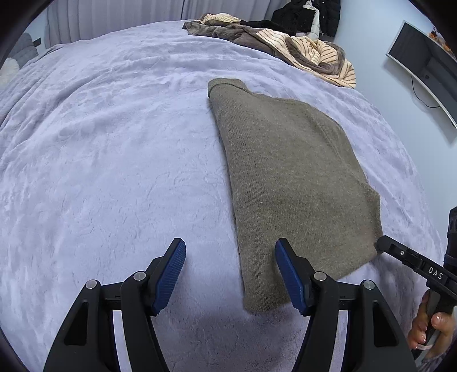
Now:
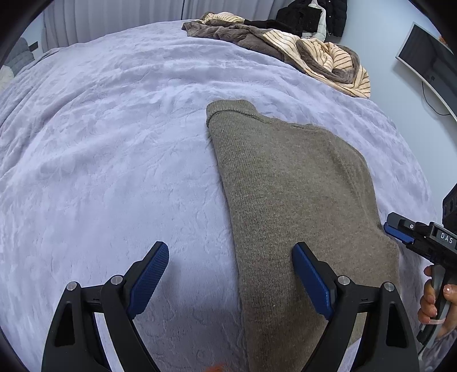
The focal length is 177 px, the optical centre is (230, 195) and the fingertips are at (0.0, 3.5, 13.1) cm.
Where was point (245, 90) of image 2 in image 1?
[239, 75]
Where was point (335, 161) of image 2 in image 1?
[311, 122]
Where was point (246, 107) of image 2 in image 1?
[239, 83]
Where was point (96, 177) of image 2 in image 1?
[114, 134]
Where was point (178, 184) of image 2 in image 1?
[184, 135]
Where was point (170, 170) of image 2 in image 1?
[178, 127]
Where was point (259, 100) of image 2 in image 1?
[250, 83]
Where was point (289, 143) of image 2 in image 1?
[272, 109]
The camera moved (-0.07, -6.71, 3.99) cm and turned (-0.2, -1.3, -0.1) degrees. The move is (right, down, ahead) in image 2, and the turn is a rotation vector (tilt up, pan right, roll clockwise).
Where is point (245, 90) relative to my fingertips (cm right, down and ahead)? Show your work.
Match in image 1: (239, 75)
Lens distortion: too large to triangulate
Estimated depth ≈ 25.7 cm
Right of the camera ≈ 2.6 cm
Down from the camera ≈ -17.4 cm
From the fingertips = (right, down, depth) - fingertips = (2.6, -17.4, 25.7) - (0.0, 3.5, 13.1) = (2.6, -20.9, 12.6) cm
Between the fingers? no
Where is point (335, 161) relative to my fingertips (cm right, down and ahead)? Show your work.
Match in image 1: (311, 122)
Lens distortion: too large to triangulate
Estimated depth ≈ 18.5 cm
Right of the camera ≈ 12.8 cm
Down from the camera ≈ -4.2 cm
From the fingertips = (right, down, depth) - fingertips = (12.8, -4.2, 18.5) - (0.0, 3.5, 13.1) = (12.8, -7.7, 5.4) cm
Between the fingers? no
